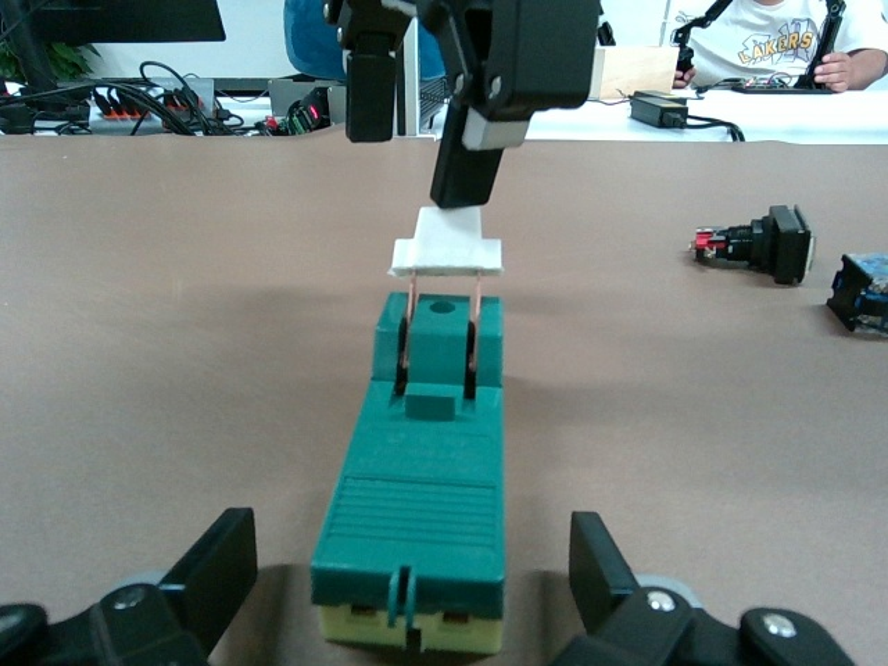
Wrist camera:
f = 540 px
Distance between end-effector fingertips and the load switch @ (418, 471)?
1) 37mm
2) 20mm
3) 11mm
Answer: 1)
